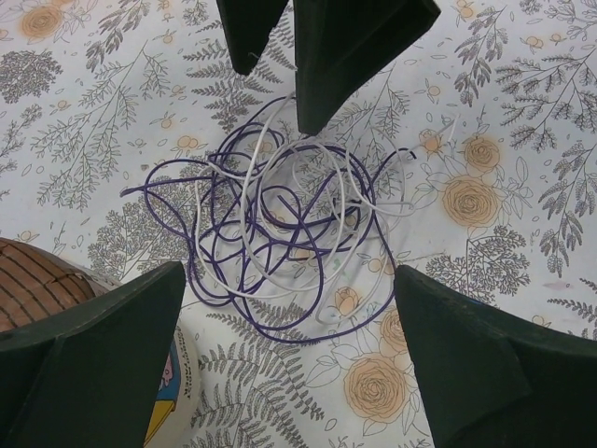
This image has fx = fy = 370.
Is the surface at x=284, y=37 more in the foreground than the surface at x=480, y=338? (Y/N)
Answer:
N.
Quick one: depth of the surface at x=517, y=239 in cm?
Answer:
25.6 cm.
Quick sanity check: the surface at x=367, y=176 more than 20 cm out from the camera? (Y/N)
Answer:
Y.
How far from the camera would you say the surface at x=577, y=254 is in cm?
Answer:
25.1 cm.
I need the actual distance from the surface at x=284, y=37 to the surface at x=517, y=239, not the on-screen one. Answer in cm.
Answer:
25.0 cm.
